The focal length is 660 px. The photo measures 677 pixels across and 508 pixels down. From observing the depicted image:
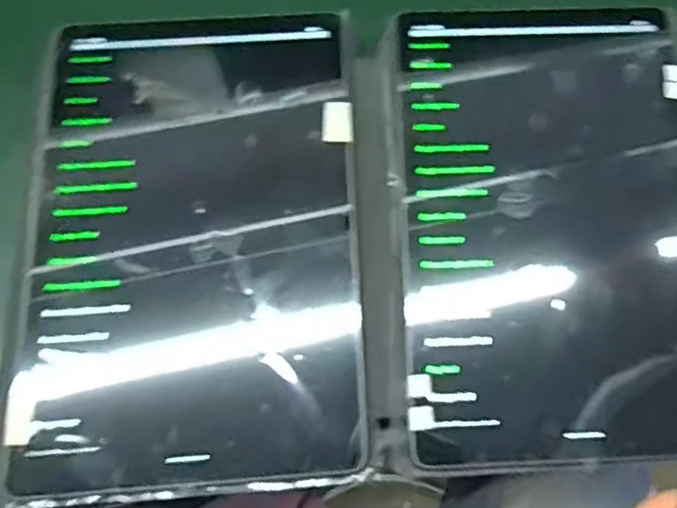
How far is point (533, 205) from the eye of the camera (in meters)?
0.35

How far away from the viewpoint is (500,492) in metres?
0.53

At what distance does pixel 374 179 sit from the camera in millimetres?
363

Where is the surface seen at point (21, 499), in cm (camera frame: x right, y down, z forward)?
(-14.3, 11.0, 33.4)

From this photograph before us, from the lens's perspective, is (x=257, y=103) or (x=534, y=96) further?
(x=257, y=103)

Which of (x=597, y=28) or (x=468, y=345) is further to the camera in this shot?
(x=597, y=28)

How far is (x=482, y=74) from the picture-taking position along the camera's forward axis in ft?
1.24

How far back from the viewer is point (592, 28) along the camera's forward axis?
0.38 m

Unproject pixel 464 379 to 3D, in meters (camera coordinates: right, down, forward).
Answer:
(0.064, 0.061, 0.332)

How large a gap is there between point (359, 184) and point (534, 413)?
14.8cm

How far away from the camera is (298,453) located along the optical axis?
332mm

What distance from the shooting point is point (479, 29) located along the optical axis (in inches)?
15.14

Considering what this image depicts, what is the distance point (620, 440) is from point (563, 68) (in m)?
0.21

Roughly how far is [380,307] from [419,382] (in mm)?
42

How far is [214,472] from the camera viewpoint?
0.33 m

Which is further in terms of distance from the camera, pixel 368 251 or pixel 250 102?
pixel 250 102

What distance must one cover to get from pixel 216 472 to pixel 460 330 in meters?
0.13

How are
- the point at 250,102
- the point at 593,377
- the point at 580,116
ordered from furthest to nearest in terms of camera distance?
the point at 250,102
the point at 580,116
the point at 593,377

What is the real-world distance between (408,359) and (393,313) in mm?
24

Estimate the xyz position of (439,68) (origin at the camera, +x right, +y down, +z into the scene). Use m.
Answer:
(0.061, -0.111, 0.381)

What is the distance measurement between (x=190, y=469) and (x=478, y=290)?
164 millimetres

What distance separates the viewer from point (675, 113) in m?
0.36

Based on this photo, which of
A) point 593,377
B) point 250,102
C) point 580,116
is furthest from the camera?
point 250,102
